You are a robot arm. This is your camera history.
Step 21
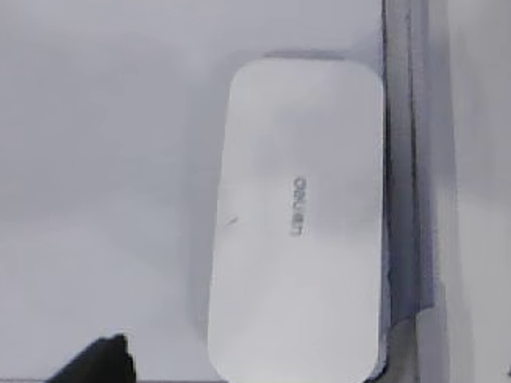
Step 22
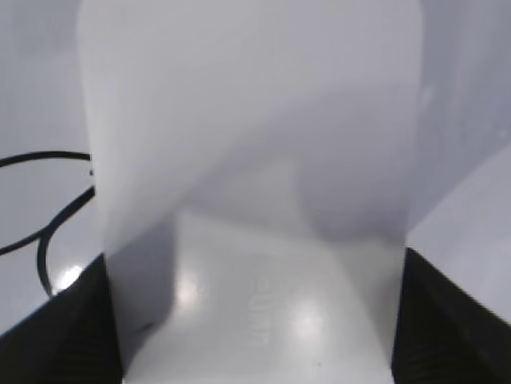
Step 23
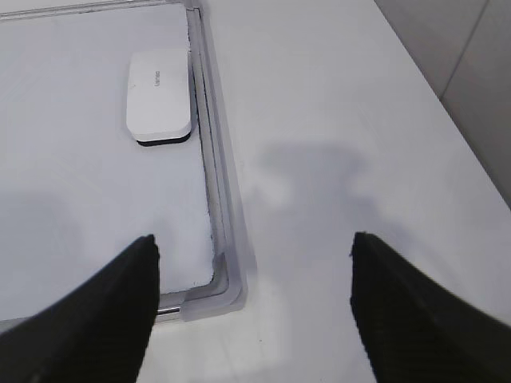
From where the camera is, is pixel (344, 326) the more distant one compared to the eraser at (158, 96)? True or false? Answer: false
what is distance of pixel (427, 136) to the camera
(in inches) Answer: 16.0 inches
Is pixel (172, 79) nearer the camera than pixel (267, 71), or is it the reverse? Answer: pixel (172, 79)
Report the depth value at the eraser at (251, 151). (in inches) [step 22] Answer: 3.7 inches
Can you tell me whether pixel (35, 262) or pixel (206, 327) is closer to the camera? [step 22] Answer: pixel (206, 327)
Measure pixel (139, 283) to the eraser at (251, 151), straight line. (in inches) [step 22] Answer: 1.4 inches
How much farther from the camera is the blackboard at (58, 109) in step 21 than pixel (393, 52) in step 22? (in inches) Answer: 9.9 inches
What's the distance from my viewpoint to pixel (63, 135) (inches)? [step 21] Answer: 13.4 inches
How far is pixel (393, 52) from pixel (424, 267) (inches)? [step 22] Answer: 1.7 inches
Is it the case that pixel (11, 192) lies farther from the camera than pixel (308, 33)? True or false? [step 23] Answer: false
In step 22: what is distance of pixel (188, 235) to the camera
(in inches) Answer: 3.9 inches
